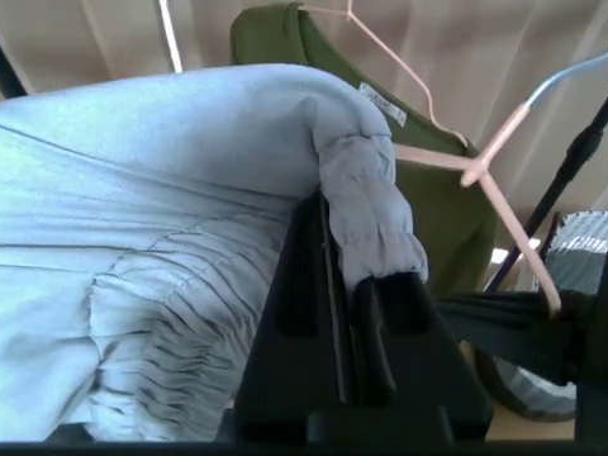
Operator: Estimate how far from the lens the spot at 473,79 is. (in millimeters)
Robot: 724
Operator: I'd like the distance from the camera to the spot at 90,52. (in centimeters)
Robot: 55.9
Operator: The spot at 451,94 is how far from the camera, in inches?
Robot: 29.2
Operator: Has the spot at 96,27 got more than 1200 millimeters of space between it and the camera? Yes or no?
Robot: no
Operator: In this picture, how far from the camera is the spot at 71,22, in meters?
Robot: 0.526
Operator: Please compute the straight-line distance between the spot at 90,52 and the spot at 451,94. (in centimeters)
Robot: 59.3
